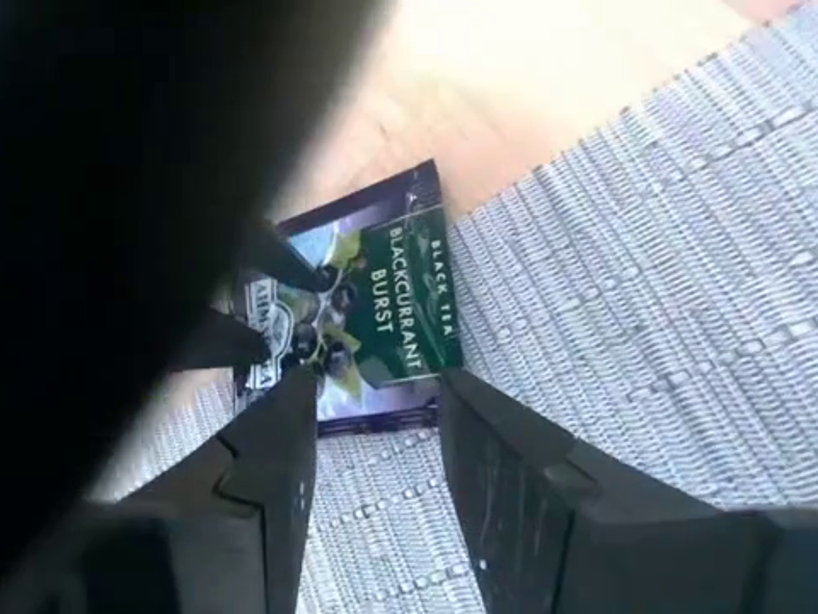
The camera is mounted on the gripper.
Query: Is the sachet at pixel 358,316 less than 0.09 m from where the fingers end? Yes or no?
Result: Yes.
